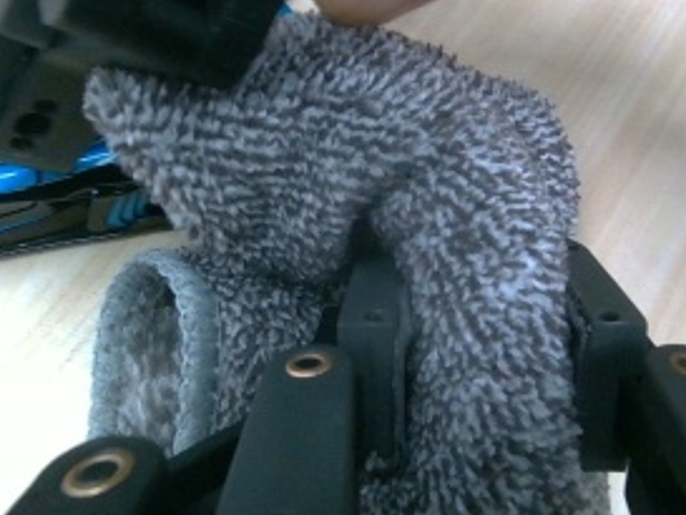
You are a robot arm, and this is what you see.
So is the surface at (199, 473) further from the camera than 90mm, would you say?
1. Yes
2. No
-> 2.
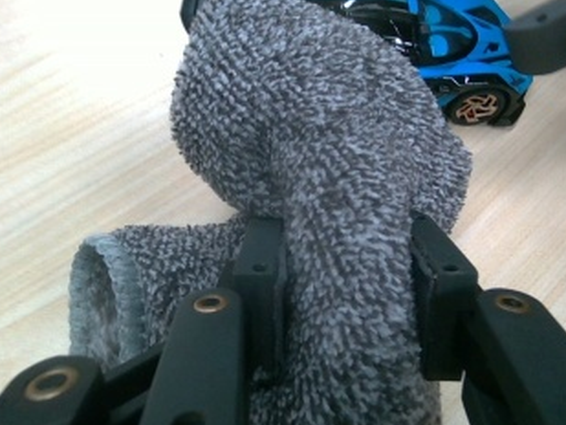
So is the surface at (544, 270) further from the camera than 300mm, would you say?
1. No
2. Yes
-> 1.
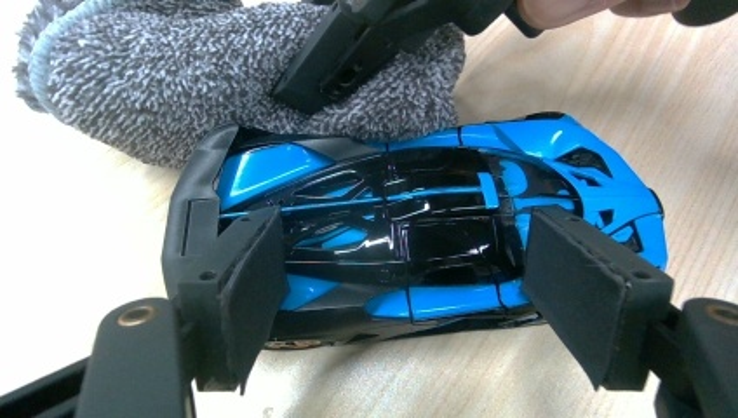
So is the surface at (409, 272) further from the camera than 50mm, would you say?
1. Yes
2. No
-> 1.
